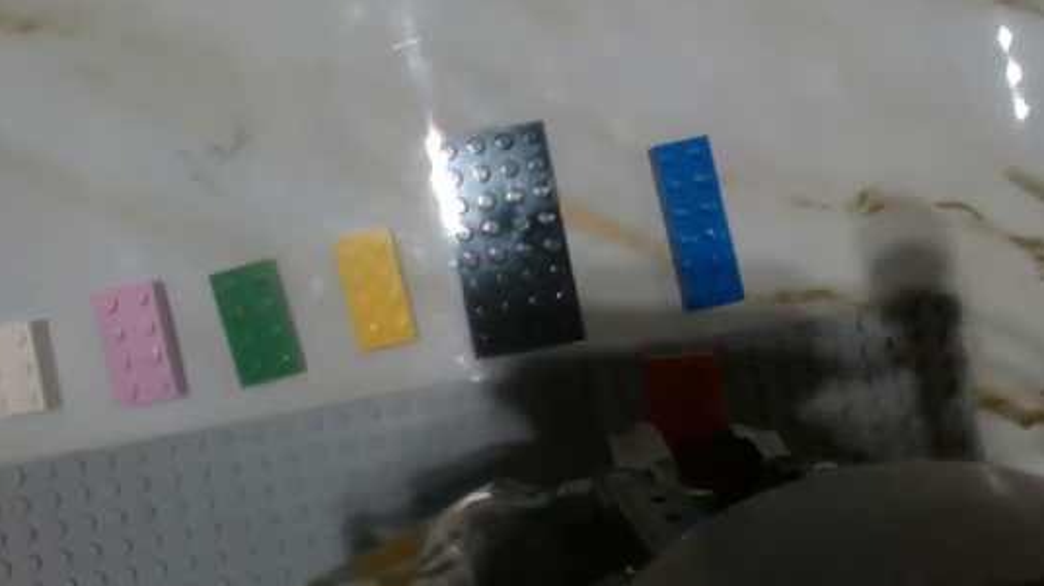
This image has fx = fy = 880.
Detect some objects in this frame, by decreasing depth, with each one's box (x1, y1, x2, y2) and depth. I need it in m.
1. black lego brick: [442, 123, 584, 358], 0.249 m
2. blue lego brick: [651, 136, 744, 311], 0.247 m
3. yellow lego brick: [333, 230, 417, 352], 0.241 m
4. green lego brick: [210, 261, 306, 387], 0.238 m
5. pink lego brick: [93, 282, 185, 407], 0.235 m

